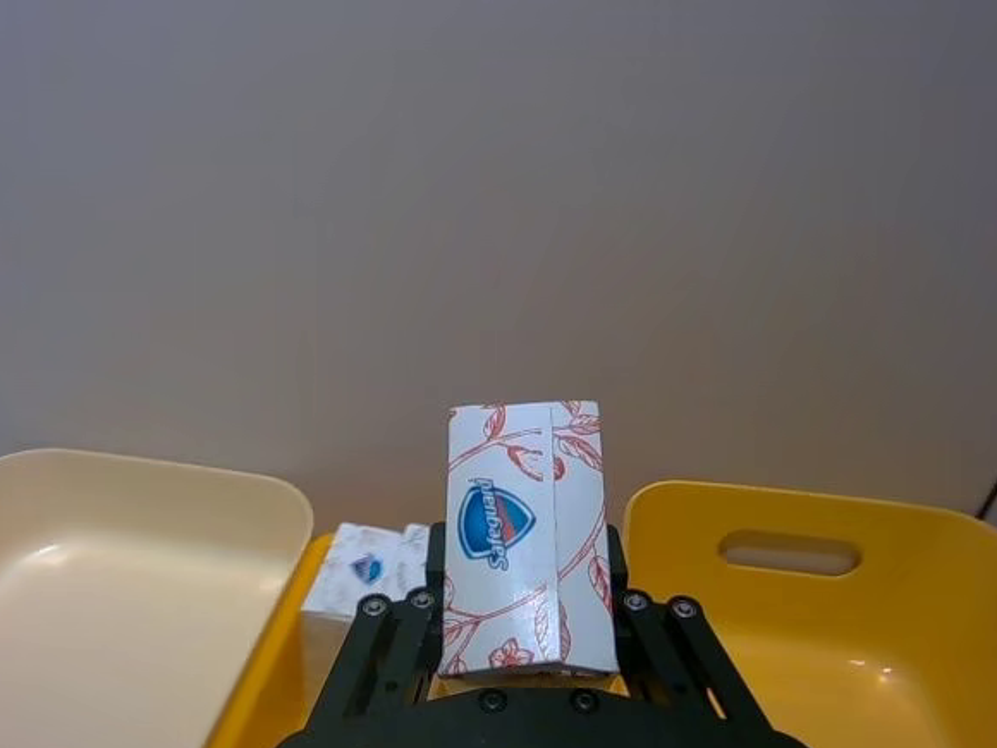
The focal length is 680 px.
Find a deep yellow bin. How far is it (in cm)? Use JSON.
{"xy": [889, 662], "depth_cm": 41.1}
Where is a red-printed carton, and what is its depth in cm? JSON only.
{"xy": [526, 563], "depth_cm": 14.2}
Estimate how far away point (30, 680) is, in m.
0.400
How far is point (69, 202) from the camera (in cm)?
35.1
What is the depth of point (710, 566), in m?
0.406
